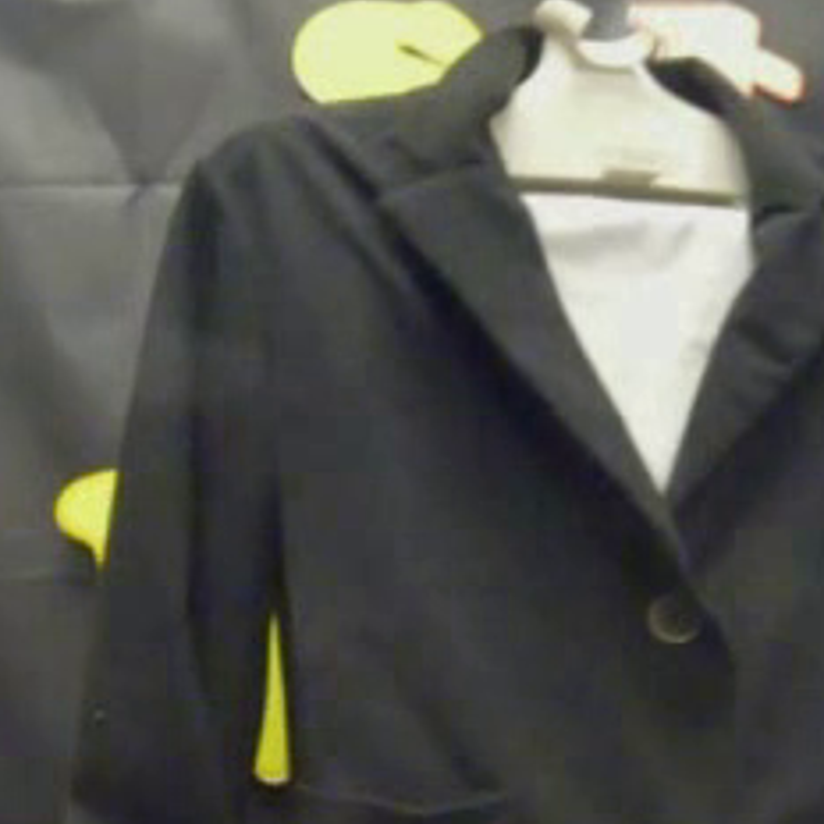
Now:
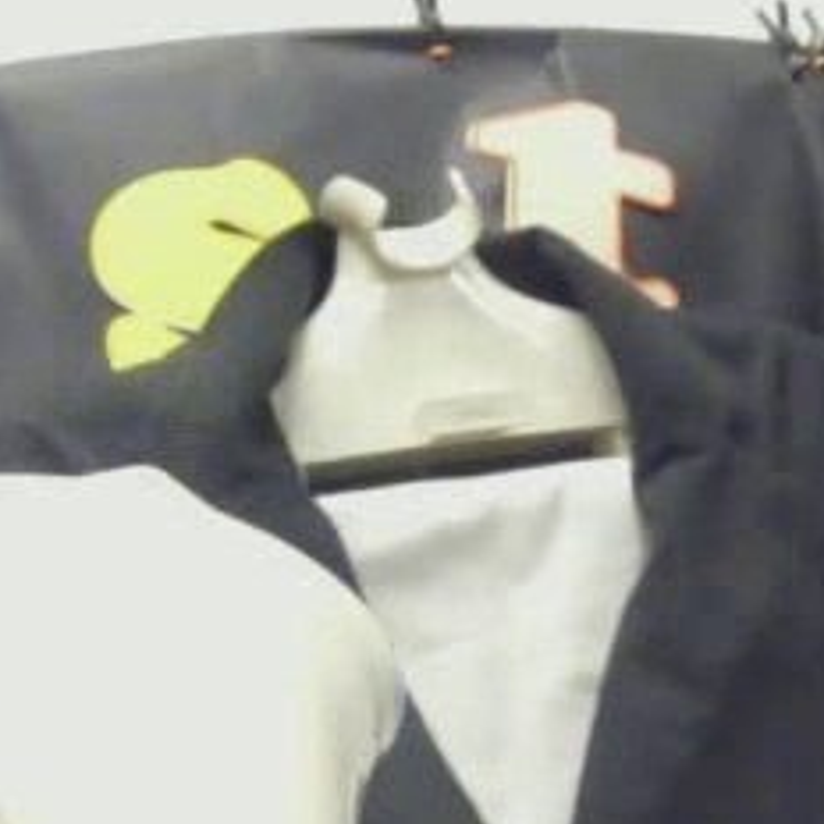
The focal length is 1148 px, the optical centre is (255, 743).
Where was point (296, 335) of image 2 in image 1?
[512, 89]
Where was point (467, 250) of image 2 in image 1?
[640, 63]
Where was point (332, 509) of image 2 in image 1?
[526, 201]
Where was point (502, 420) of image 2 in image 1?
[657, 170]
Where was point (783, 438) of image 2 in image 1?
out of view
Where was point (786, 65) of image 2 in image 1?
out of view
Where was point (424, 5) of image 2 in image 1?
out of view
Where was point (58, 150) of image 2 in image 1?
out of view
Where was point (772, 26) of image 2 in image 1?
out of view
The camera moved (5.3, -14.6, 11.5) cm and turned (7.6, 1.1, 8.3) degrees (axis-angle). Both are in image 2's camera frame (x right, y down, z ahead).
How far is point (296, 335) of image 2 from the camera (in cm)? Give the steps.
Same point in image 1: (512, 89)
Lens distortion: too large to triangulate
Depth by eye ~ 42.0 cm
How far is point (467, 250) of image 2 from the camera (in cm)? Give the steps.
Same point in image 1: (640, 63)
Lens distortion: too large to triangulate
Depth by eye ~ 42.9 cm
